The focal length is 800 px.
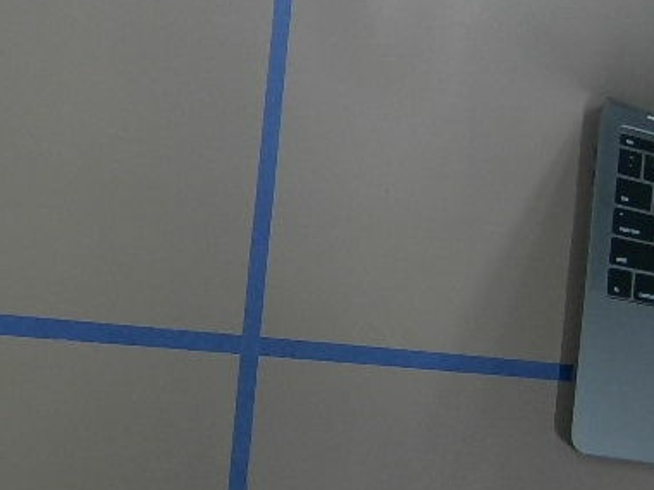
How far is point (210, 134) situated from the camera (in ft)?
1.387

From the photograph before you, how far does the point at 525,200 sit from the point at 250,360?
0.194 metres

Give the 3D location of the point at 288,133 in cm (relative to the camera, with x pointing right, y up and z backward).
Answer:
(-2.1, 6.2, -43.9)

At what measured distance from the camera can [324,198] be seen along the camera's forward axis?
0.445 metres

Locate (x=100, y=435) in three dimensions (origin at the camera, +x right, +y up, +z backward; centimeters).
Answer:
(-11.2, -9.5, -39.3)

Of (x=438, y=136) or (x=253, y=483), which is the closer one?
(x=253, y=483)

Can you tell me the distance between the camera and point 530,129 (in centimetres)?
49.8

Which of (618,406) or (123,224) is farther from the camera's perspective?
(618,406)

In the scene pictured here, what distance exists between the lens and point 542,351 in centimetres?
49.0

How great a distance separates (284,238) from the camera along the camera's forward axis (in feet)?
1.427

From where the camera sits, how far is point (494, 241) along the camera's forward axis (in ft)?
1.583

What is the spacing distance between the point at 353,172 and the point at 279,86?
0.209 ft

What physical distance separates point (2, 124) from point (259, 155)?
0.135 meters

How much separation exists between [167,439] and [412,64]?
0.824 feet

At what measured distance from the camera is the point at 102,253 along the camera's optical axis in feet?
1.306

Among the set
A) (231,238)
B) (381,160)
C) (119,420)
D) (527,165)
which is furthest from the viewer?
(527,165)

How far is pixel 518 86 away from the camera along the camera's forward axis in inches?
19.55

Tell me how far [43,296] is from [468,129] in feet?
0.855

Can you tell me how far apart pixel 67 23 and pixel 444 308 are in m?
0.260

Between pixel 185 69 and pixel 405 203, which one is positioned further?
pixel 405 203

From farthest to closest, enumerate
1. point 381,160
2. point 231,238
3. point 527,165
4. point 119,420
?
point 527,165, point 381,160, point 231,238, point 119,420

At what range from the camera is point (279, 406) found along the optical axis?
42.8 centimetres

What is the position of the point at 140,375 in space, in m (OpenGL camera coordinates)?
(-0.095, -0.066, -0.402)
